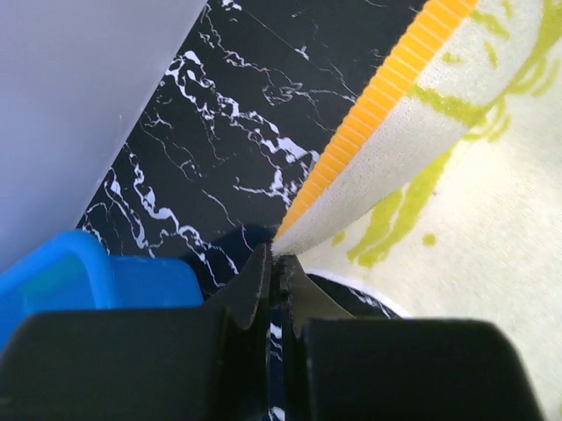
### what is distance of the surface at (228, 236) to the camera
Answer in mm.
331 mm

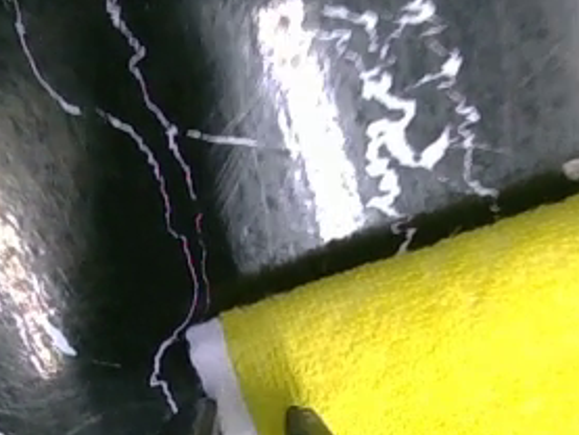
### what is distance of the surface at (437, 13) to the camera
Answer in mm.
144 mm

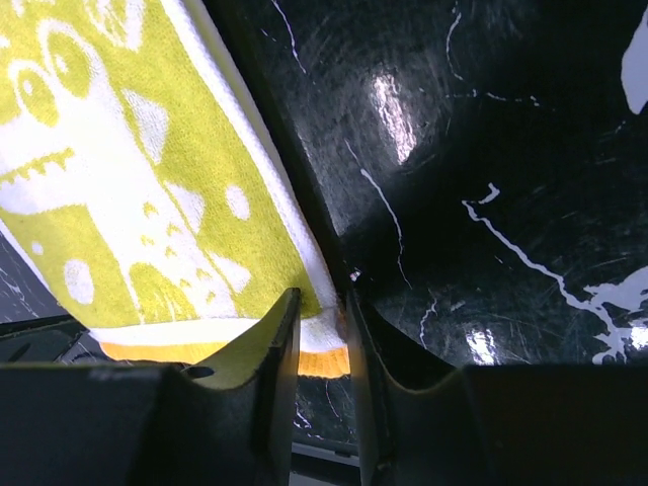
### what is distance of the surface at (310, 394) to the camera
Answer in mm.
203 mm

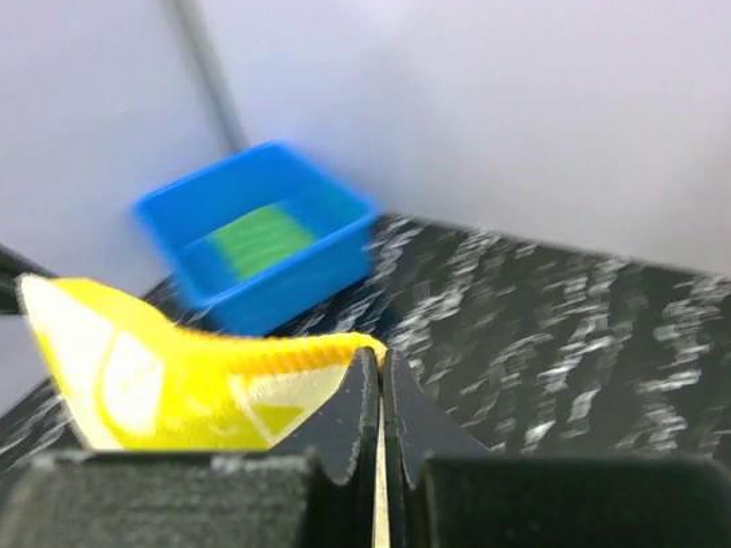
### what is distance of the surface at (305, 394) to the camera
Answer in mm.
167 mm

